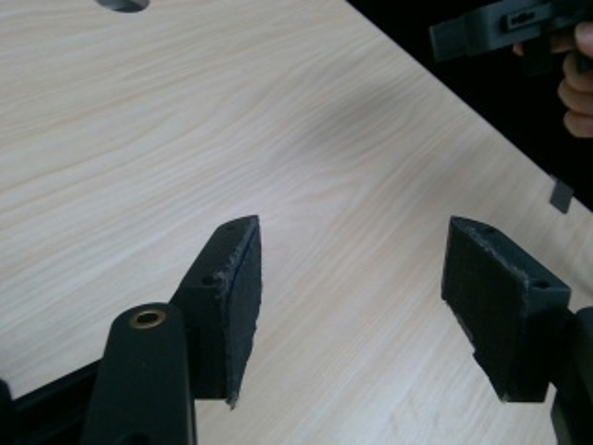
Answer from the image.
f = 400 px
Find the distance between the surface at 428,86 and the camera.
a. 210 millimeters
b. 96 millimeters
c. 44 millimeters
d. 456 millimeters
d
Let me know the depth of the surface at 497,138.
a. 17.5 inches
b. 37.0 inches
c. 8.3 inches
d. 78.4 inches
a
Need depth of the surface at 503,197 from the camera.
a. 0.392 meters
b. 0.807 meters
a
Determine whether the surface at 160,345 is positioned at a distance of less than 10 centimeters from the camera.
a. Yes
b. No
a
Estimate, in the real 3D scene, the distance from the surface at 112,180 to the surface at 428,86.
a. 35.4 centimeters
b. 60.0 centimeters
a
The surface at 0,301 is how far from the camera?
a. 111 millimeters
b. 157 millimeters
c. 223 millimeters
c
